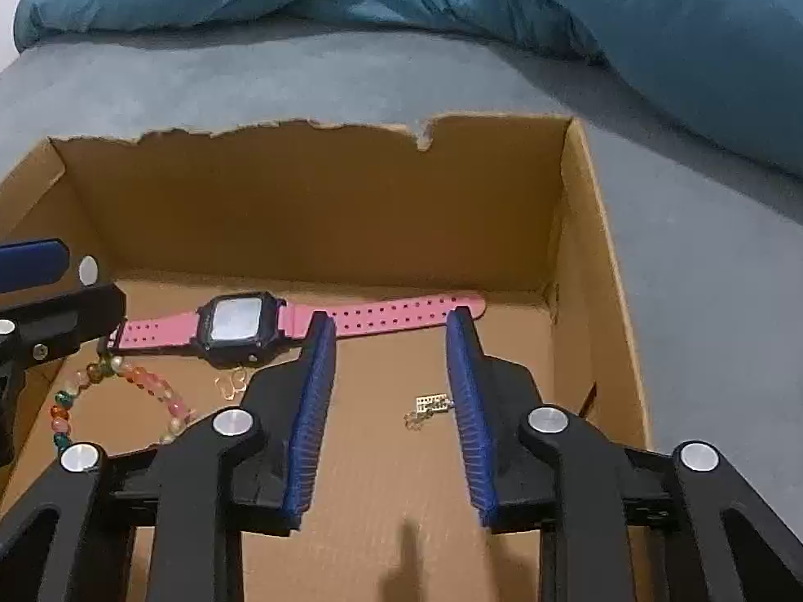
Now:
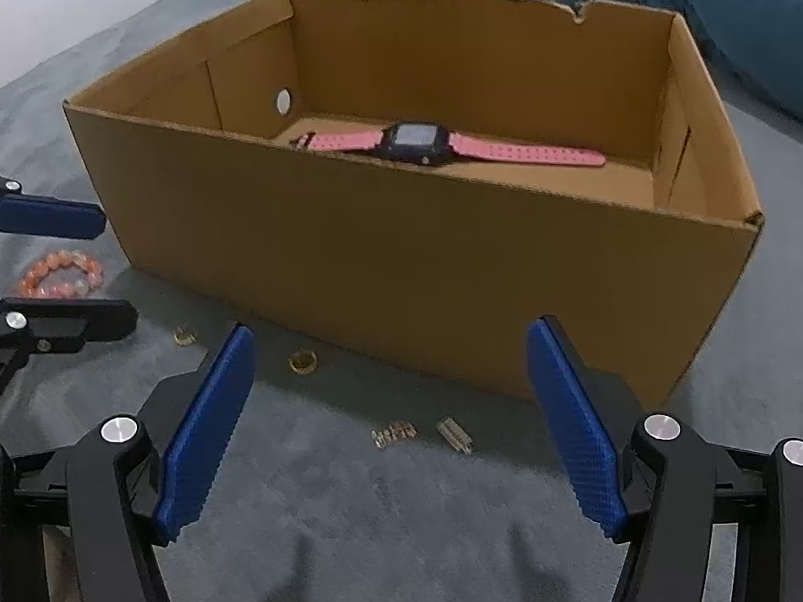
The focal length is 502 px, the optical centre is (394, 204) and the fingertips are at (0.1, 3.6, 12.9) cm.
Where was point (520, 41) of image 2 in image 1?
[342, 171]
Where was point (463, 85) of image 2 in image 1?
[289, 232]
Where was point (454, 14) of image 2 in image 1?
[251, 153]
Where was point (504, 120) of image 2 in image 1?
[352, 264]
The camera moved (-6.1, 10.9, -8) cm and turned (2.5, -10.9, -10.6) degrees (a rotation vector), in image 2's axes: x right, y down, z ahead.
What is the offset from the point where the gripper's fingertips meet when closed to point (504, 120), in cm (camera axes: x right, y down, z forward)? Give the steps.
In image 1: (352, 264)
Lens distortion: small
Without the rotation = (352, 264) rotated by (-2.5, 10.9, 10.6) degrees = (435, 286)
Disparity in y = 286 - 120 = 166 px
Pixels from centre = 286 - 204 = 82 px
Depth = (focal length * move down - pixels from centre * move ahead) / disparity = (502 * 10.9 - 82 * (-8)) / 166 = (5471.8 - (-656)) / 166 = 6127.8 / 166 = 36.9 cm
Right of the camera ~ 8.2 cm
Down from the camera ~ -6.4 cm
From the fingertips = (right, down, depth) - fingertips = (8.2, -6.4, 36.9) - (0.1, 3.6, 12.9) = (8.1, -10.0, 24.0) cm
Between the fingers? no
